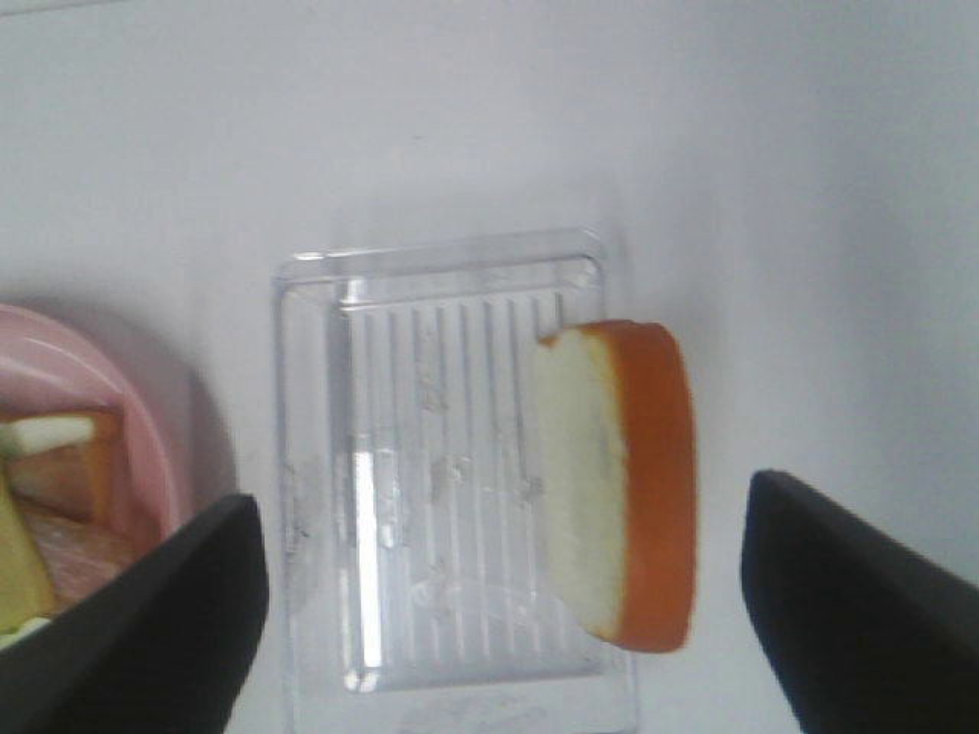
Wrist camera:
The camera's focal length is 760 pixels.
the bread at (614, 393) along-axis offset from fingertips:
0.096 metres
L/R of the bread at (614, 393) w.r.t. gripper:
right
